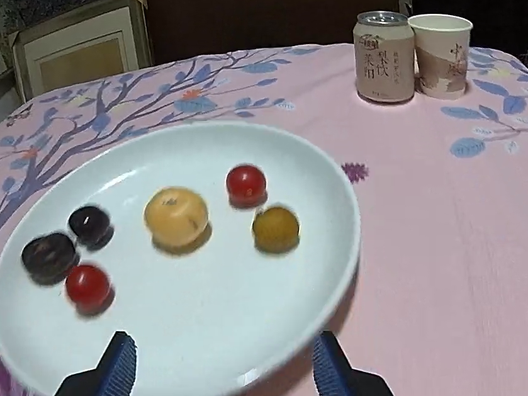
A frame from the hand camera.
### For a two-finger grasp, how wide is the red tomato at (246, 183), in mm? Use a full sentence.
To grasp the red tomato at (246, 183), the gripper must open about 28 millimetres.

### From where the camera stands, is the can at (382, 35) or the plate at (218, 316) closer? Use a full sentence.
Measured from the camera, the closer of the can at (382, 35) and the plate at (218, 316) is the plate.

### Give me the range from the camera to the paper cup at (442, 35). Report lengths in mm. Use a full sentence.
As far as I can tell, the paper cup at (442, 35) is 300 millimetres from the camera.

